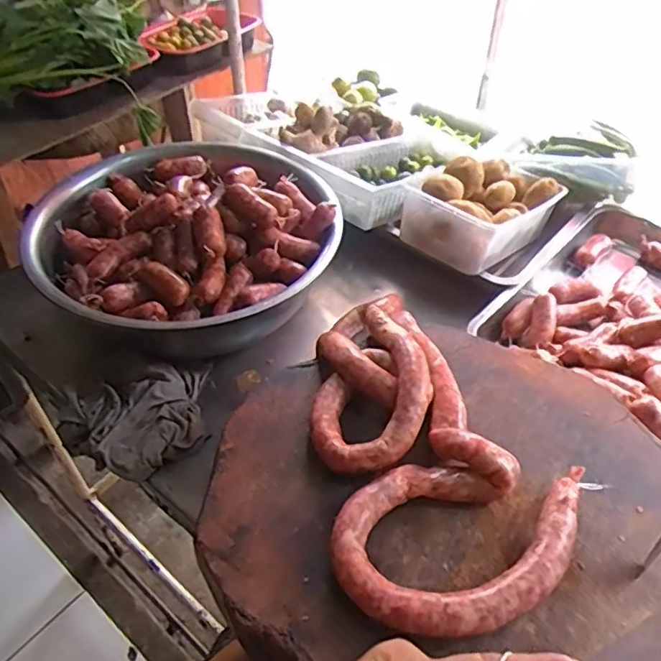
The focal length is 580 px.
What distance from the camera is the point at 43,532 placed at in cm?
125.9

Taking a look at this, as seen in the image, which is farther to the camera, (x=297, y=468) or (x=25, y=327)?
(x=25, y=327)

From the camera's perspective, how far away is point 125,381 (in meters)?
0.657

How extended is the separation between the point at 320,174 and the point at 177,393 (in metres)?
0.382

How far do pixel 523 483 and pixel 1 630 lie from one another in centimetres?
107.7

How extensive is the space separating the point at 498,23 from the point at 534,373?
6.298 ft

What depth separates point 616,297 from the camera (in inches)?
29.94

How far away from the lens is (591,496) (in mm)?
481

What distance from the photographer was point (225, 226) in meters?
0.688

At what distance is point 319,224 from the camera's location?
2.316 ft

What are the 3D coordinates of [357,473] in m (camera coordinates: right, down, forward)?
(0.022, 0.117, 0.475)

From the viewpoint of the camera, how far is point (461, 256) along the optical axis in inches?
29.07

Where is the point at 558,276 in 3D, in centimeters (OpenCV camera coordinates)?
(31.5, -7.4, 79.7)

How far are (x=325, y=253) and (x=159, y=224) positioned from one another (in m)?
0.195

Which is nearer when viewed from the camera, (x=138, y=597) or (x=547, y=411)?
(x=547, y=411)

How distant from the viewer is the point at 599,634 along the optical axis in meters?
0.407

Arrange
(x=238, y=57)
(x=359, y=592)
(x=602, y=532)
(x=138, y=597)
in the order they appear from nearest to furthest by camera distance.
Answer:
(x=359, y=592) → (x=602, y=532) → (x=238, y=57) → (x=138, y=597)

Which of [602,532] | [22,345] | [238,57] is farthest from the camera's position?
[238,57]

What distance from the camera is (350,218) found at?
779 mm

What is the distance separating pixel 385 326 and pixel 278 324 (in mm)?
173

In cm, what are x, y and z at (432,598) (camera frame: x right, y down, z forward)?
(7.1, 18.5, 40.0)

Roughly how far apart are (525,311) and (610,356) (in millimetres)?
123

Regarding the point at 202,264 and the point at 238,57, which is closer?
the point at 202,264
